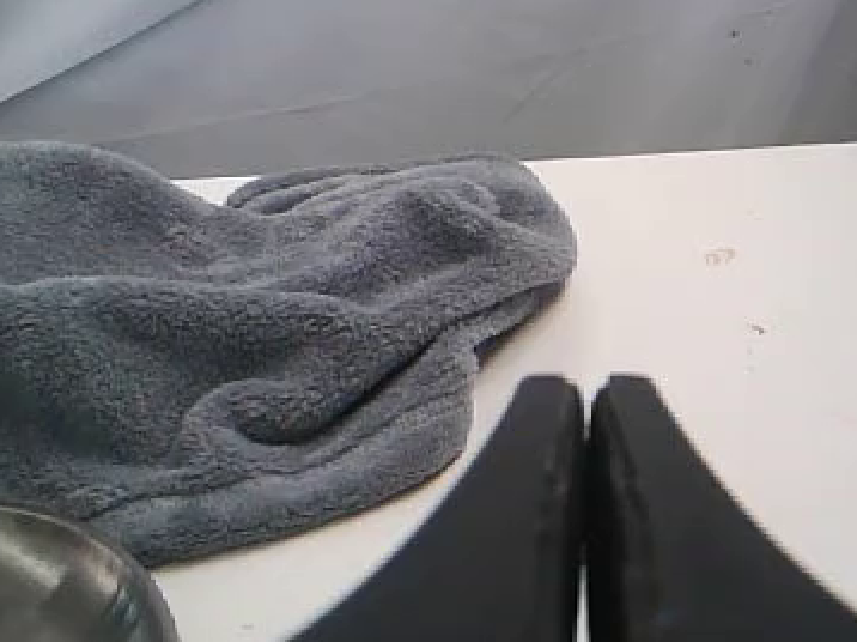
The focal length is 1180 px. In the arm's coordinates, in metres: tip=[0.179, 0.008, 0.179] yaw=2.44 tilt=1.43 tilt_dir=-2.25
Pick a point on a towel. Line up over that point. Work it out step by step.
Towel: at (142, 324)
Going straight down, the gripper lands: below the picture
Offset right in the picture ≈ -0.181 m
Offset up in the picture ≈ 0.293 m
Picture right, in the arm's axes = (cos(yaw), sin(yaw)) = (cos(2.44), sin(2.44)) = (-0.764, 0.645)
Picture up, in the arm's axes = (-sin(yaw), cos(yaw)) = (-0.645, -0.764)
Move = offset right · picture right + offset up · picture up = -0.181 · (-0.764, 0.645) + 0.293 · (-0.645, -0.764) = (-0.051, -0.341) m
Goal = tip + move = (0.179, 0.008) + (-0.051, -0.341) = (0.128, -0.333) m
Length of the move = √((-0.051)² + (-0.341)²) = 0.345 m
Lined up already (within 0.02 m)? 0.345 ≥ 0.02, so no
